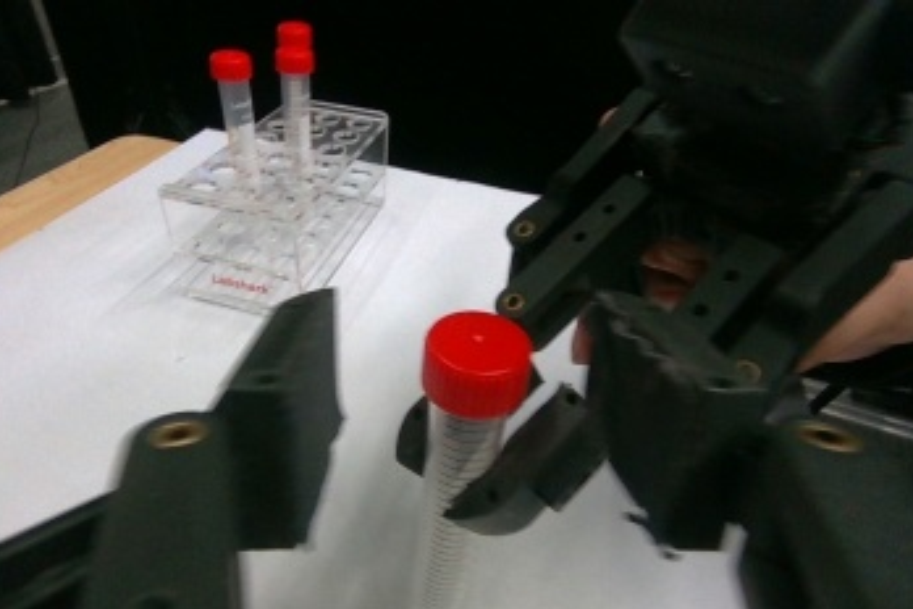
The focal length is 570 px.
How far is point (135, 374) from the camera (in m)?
0.299
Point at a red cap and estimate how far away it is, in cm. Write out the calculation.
Location: (478, 347)
Edges: (423, 366), (528, 366)
Span in pixels = 528 - 423 = 105 px
Real span ≈ 2.0 cm
Depth = focal length * real span / span in pixels = 570 * 2.0 / 105 = 10.9 cm
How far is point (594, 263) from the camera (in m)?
0.149
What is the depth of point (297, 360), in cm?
8.2
